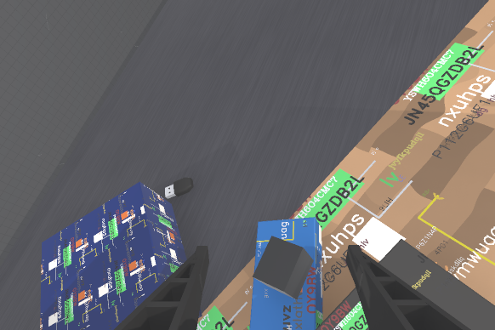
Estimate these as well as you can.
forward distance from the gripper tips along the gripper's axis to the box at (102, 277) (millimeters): 77
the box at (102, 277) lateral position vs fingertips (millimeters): 134 to the left
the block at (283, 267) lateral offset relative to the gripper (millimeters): 7 to the right
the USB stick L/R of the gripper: left
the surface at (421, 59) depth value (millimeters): 290
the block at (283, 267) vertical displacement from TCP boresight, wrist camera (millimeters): 34 down
